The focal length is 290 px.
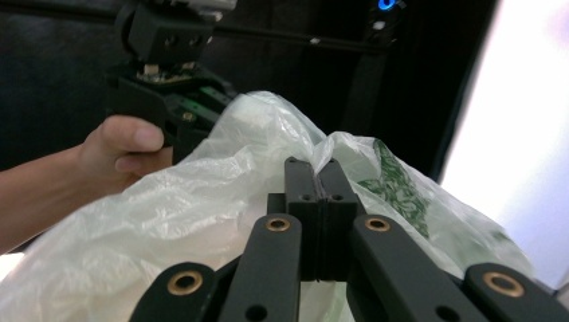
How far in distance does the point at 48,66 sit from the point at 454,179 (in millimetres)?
2018

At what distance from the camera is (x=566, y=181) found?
1.314 metres

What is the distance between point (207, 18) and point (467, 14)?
4.721ft

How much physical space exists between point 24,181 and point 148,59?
0.159 m

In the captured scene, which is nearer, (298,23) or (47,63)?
(47,63)

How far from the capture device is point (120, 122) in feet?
0.584

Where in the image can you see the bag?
[201, 201]

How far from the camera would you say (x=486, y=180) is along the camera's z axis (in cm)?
161.1

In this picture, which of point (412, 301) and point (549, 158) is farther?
point (549, 158)

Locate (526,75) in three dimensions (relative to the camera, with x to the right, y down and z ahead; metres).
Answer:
(1.160, -0.405, 1.383)

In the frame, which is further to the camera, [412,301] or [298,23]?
[298,23]

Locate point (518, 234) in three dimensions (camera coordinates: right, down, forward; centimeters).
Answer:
(121.5, 38.1, 149.8)

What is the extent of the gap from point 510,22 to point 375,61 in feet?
2.190

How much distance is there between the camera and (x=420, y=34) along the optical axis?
4.542 ft

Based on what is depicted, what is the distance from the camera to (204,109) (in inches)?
7.00

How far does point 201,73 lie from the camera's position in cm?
20.6

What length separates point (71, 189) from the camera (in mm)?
235

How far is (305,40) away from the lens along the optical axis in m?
1.180
